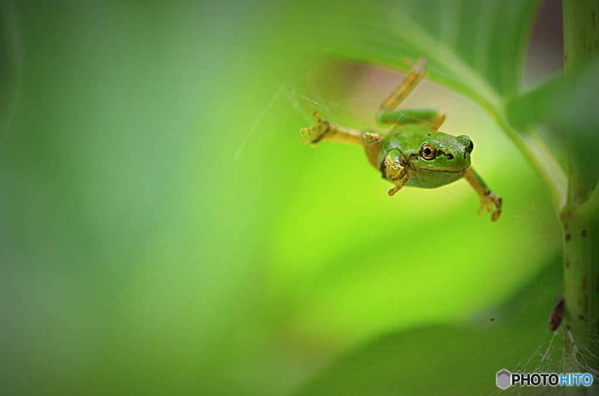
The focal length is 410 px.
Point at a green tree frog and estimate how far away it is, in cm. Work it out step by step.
Position in the image: (410, 145)
Endpoints: (314, 113), (501, 199)
Size in pixels = √((501 - 314)² + (199 - 113)²) = 206 px
True size ≈ 3.3 cm
Depth = focal length × true size / size in pixels = 410 × 3.3 / 206 = 6.6 cm
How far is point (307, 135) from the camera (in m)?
0.075
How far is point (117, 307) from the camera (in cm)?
8.0
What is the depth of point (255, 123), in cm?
8.2
